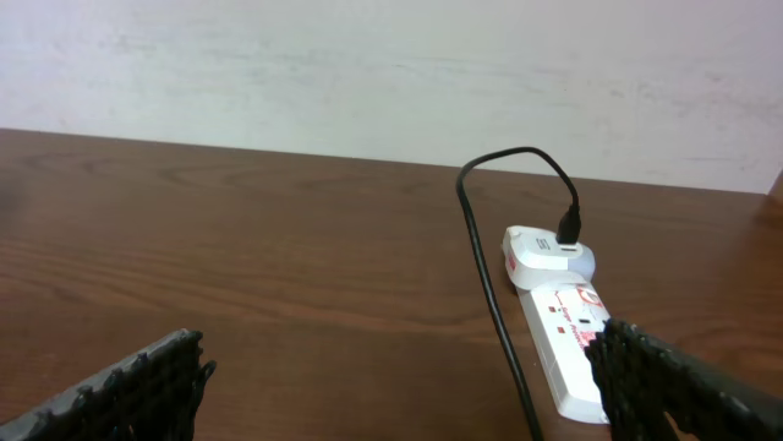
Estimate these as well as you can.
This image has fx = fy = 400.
What distance along the pointing axis separates the jaws from the white adapter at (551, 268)?
[1] 38 cm
[2] 21 cm

[2]

Quick one: lateral offset from the jaws to the white adapter?
[1] right by 13 cm
[2] left by 13 cm

[1]

